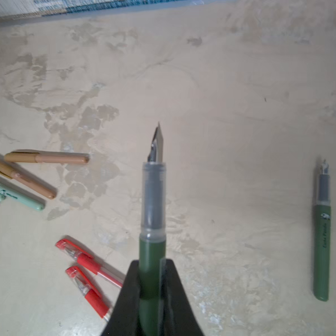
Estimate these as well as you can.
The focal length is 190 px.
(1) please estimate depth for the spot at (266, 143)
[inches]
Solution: around 9.1 inches
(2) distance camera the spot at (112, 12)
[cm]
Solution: around 33.6 centimetres
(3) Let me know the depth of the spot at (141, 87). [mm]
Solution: around 278 millimetres
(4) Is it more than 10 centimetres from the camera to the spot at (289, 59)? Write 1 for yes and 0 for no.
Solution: 1
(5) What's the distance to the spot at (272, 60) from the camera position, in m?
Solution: around 0.260 metres
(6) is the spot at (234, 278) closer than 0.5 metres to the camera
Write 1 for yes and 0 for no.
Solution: 1
